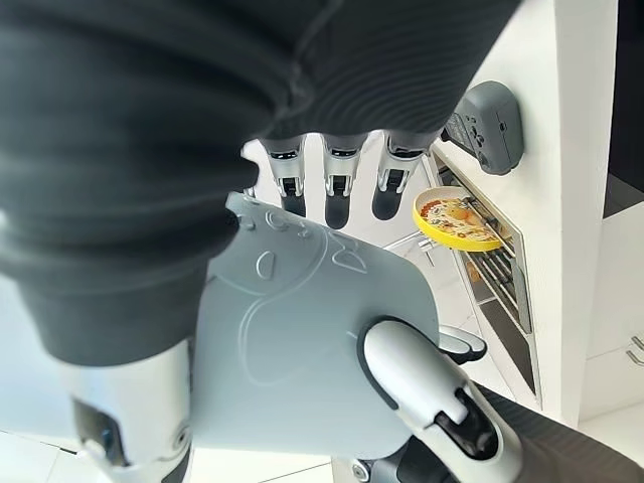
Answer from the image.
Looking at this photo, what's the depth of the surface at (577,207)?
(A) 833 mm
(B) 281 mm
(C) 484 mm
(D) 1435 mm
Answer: B
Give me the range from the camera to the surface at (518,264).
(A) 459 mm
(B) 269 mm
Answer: A
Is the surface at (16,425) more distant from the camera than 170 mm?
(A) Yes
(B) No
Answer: B
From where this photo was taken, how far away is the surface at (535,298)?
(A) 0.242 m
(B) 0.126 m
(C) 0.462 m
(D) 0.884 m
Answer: C
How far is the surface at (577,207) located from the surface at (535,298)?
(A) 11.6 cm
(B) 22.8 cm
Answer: B
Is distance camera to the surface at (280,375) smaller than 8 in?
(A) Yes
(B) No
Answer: A
